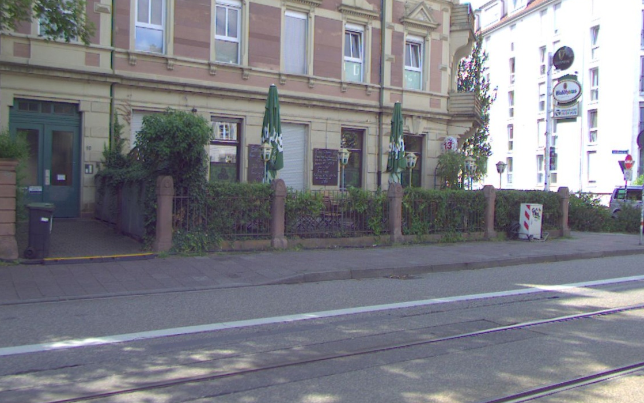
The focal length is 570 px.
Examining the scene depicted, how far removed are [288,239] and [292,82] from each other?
329 inches

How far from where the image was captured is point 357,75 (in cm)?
2158

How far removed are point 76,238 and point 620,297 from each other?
10.1 metres

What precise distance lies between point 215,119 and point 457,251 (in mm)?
9226

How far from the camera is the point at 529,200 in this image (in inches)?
659

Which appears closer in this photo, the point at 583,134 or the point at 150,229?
the point at 150,229

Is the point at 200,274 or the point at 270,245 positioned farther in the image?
the point at 270,245

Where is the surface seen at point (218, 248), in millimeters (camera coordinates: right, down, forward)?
(-2102, 920, 11327)

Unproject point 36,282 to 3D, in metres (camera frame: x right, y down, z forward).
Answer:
(-4.19, 1.14, 7.97)

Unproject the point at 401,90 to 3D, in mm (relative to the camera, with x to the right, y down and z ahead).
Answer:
(3020, -4142, 22316)

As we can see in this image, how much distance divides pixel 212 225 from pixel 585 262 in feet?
25.8

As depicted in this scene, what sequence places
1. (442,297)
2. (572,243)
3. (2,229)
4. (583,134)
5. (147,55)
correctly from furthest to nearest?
1. (583,134)
2. (147,55)
3. (572,243)
4. (2,229)
5. (442,297)

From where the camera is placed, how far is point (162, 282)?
8.70 m

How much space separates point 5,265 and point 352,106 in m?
14.4

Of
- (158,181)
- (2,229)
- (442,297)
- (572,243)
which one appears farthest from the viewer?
(572,243)

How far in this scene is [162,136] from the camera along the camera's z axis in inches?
414

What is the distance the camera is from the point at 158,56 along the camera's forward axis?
16753 millimetres

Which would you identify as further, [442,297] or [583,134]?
[583,134]

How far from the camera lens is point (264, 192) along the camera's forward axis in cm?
1239

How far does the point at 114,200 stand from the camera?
13.3 m

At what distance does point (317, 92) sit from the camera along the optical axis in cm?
2021

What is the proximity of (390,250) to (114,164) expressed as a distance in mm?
8497

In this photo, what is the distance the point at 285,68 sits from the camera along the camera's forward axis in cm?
1967
